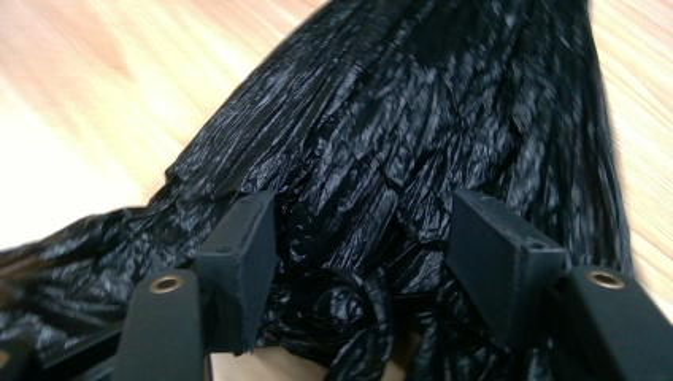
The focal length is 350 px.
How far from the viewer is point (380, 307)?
10.5cm

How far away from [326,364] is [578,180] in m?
0.15

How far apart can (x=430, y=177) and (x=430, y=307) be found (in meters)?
0.06

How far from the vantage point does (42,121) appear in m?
0.14

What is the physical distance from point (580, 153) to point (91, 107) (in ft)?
0.76

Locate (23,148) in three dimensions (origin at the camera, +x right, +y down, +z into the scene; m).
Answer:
(-0.125, -0.017, 0.137)

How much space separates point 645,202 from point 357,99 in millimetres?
157

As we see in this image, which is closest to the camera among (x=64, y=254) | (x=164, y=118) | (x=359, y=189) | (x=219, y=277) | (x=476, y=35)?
(x=219, y=277)

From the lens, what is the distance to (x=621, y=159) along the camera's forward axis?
0.605ft

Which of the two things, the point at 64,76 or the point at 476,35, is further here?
the point at 476,35

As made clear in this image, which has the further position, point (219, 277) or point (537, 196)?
point (537, 196)

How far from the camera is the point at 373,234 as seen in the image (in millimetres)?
123

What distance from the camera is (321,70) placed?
0.17m

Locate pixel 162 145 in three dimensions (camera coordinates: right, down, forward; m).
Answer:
(-0.074, -0.019, 0.147)

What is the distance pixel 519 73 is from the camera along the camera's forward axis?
189 millimetres

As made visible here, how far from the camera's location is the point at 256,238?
7.8 centimetres

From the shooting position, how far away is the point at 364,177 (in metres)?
0.14
